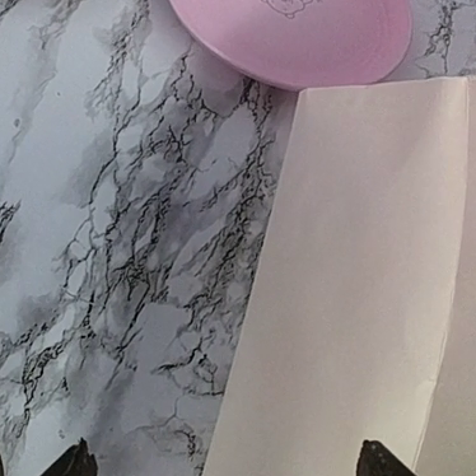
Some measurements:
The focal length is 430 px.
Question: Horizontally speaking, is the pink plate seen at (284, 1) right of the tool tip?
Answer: yes

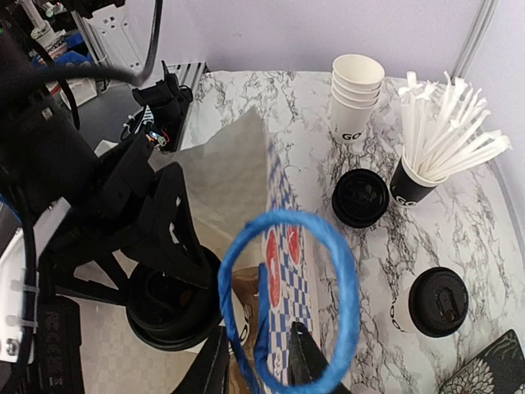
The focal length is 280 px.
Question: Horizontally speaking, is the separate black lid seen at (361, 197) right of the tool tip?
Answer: yes

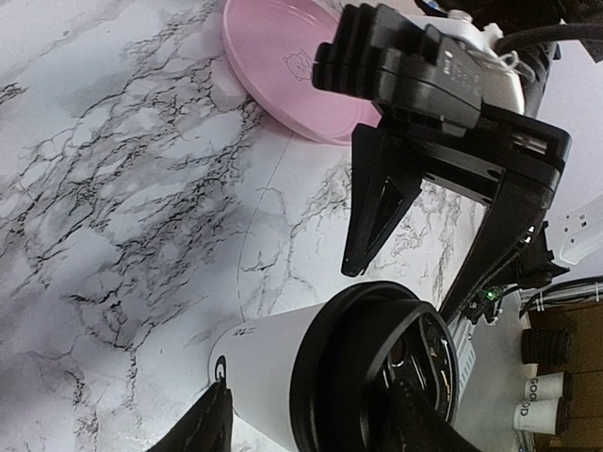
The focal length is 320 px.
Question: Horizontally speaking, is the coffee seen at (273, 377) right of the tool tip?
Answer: no

